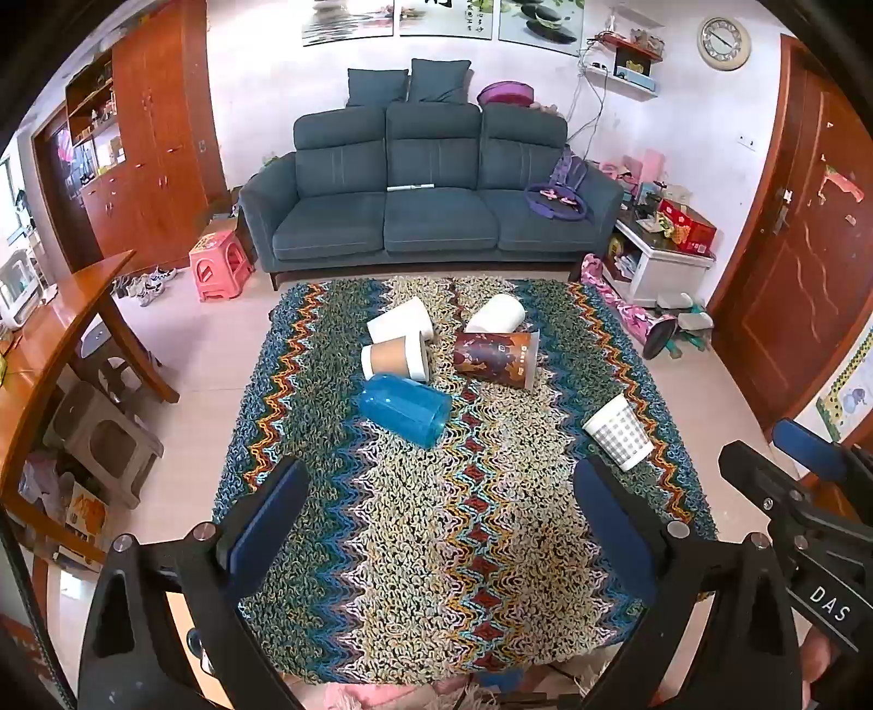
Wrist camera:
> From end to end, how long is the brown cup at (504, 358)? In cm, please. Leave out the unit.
11.2
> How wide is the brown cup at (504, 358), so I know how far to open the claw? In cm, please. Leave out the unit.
6.5
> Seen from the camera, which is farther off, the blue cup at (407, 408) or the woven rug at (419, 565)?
blue cup
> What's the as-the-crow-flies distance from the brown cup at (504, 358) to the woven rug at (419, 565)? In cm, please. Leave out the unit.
27.3
